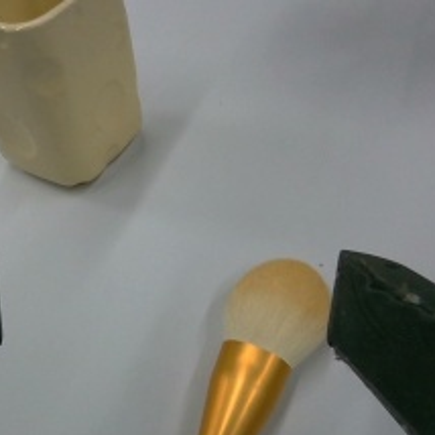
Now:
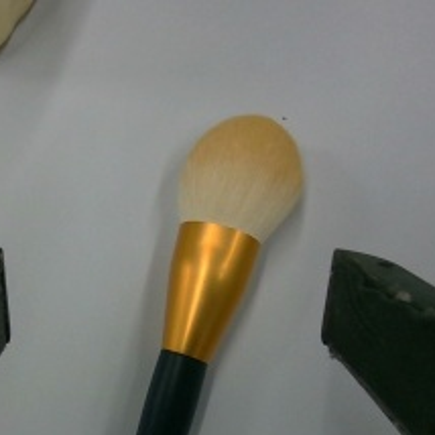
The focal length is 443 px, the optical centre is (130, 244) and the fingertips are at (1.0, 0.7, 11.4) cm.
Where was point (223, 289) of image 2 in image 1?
[255, 403]
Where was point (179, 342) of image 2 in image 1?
out of view
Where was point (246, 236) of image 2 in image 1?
[279, 360]
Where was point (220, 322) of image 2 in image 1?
[250, 432]
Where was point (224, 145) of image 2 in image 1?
[266, 280]
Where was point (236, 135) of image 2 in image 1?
[277, 273]
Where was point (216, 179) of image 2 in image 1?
[257, 307]
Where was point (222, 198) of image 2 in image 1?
[261, 323]
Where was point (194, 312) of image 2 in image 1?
[227, 418]
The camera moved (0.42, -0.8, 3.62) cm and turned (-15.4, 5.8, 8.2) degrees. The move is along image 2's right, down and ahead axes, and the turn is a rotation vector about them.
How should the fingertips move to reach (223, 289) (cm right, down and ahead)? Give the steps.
In image 1: (255, 403)
Lens distortion: small
Corrected for the turn = (255, 403) rotated by (15.4, -5.8, -8.2) degrees = (214, 261)
Shift in y = 261 - 289 = -28 px
Pixels from centre = 261 - 244 = 17 px
Depth = (focal length * move down - pixels from centre * move ahead) / shift = (443 * (-0.8) - 17 * 3.62) / (-28) = (-354.4 - 61.54) / (-28) = -415.94 / (-28) = 14.9 cm
Right of the camera = (x - centre x) * depth / focal length = (223 - 130) * 14.9 / 443 = 3.1 cm
Down from the camera = (y - centre y) * depth / focal length = (289 - 244) * 14.9 / 443 = 1.5 cm
Offset = (right, down, depth) - fingertips = (3.1, 1.5, 14.9) - (1.0, 0.7, 11.4) = (2.1, 0.8, 3.5) cm
Is that point where the fingertips would close? no
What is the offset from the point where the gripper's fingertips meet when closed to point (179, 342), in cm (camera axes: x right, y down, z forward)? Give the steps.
In image 1: out of view, so can't triangulate
Depth ≈ 14.9 cm
Right of the camera = (x - centre x) * depth / focal length = (179 - 130) * 14.9 / 443 = 1.6 cm
Down from the camera = (y - centre y) * depth / focal length = (342 - 244) * 14.9 / 443 = 3.3 cm
Offset = (right, down, depth) - fingertips = (1.6, 3.3, 14.9) - (1.0, 0.7, 11.4) = (0.6, 2.6, 3.5) cm
Is that point where the fingertips would close? no
